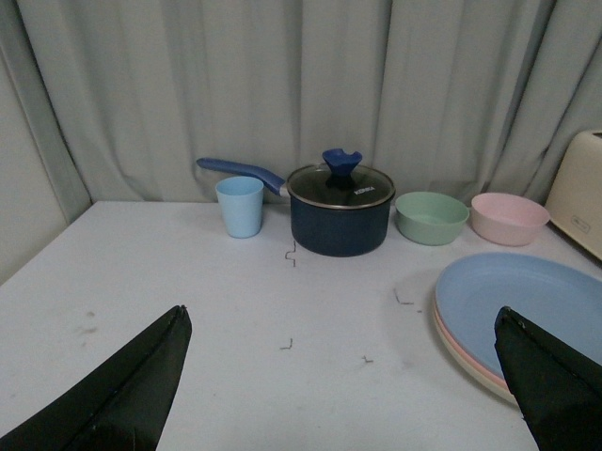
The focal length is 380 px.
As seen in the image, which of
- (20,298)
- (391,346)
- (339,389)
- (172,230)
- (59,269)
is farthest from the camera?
(172,230)

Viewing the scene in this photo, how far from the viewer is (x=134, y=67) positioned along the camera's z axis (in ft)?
1.83

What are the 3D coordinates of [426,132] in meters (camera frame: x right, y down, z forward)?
(0.206, -0.160, 0.614)

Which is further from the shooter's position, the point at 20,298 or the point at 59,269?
the point at 59,269

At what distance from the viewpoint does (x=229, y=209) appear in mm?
589

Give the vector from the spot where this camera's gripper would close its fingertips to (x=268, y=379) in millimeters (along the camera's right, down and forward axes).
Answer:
(-42, 133, 287)

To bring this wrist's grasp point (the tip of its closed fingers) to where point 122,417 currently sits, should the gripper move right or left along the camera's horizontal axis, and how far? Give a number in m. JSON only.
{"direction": "left", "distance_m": 0.043}

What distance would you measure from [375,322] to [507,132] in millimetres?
418

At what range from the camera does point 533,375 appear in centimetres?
8.5

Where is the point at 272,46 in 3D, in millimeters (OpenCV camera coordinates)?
(-42, -269, 545)

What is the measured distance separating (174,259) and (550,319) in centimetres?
50.9

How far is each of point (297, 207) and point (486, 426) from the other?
0.35m

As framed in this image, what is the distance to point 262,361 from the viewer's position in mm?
408

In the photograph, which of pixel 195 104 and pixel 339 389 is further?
pixel 195 104

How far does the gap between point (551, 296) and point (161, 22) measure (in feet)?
2.10

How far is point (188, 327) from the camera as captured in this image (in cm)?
10.2

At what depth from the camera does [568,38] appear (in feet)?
1.73

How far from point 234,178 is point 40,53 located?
33.4 centimetres

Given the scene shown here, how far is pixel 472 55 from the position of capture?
0.56 m

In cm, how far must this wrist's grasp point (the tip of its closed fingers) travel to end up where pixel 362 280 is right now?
43.7

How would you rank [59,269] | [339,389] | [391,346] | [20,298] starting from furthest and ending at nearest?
[59,269]
[20,298]
[391,346]
[339,389]

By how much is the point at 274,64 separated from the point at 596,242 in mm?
552

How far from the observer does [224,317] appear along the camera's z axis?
467 millimetres

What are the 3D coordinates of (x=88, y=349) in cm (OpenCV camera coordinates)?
(-24.1, 13.5, 42.3)

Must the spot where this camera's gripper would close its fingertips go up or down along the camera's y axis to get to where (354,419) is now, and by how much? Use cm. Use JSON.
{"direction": "down", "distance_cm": 15.6}

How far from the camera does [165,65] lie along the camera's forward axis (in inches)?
21.92

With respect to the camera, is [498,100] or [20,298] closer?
[20,298]
